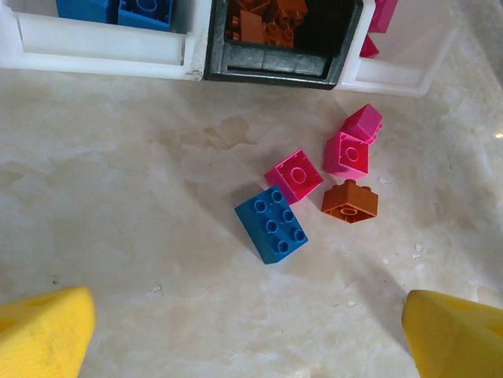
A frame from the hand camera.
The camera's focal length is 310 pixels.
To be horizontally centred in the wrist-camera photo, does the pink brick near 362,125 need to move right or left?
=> Left
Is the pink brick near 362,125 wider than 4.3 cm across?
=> No
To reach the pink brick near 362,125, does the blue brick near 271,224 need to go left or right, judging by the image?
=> Right
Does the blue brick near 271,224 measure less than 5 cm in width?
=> Yes
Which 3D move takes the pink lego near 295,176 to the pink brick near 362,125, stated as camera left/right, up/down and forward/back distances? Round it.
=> 6 cm to the right, 5 cm up and 3 cm forward
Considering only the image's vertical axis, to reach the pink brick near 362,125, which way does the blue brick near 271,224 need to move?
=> Up
